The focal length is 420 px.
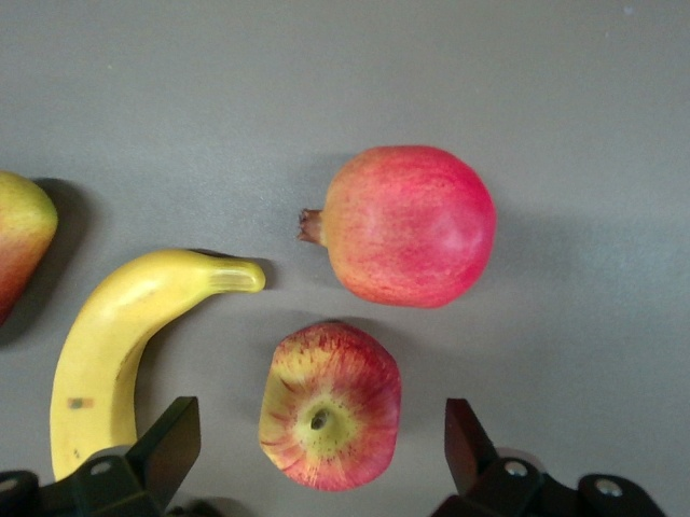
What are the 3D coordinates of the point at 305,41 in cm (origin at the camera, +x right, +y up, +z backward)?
(-2.3, 11.9, -22.3)

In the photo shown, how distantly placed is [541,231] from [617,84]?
84 millimetres

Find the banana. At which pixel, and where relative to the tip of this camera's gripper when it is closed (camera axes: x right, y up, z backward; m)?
[120,349], offset (-0.105, 0.019, -0.045)

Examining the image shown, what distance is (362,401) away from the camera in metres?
0.177

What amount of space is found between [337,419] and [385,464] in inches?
1.18

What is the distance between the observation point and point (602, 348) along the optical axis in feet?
0.750

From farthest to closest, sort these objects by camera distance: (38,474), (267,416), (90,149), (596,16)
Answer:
(38,474) → (90,149) → (596,16) → (267,416)

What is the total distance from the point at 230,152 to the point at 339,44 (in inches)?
3.25

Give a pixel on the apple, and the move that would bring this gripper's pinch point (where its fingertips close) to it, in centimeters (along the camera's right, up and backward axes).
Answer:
(331, 405), offset (0.3, 0.2, -1.3)

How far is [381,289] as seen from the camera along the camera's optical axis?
0.563 ft

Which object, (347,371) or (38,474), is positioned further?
(38,474)

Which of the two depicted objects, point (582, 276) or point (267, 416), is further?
point (582, 276)

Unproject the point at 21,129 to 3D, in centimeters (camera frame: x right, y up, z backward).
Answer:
(-18.6, 7.6, -23.5)

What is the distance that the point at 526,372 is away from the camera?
232mm

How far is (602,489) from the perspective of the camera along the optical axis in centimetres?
9.5

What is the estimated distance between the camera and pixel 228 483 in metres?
0.249

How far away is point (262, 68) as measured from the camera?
0.225 metres

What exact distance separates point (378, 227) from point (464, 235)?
0.033 meters

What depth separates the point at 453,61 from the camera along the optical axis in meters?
0.219
